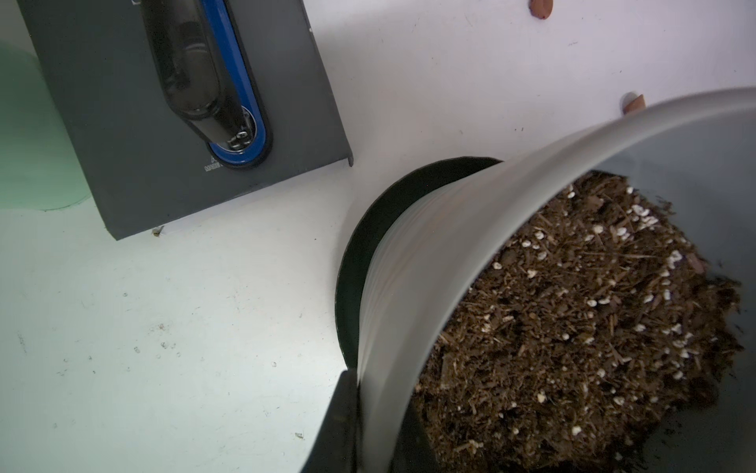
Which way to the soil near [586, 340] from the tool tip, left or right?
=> right
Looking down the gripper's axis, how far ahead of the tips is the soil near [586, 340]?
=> 5.7 cm
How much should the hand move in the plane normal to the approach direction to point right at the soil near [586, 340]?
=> right by 13.3 cm, down by 4.2 cm
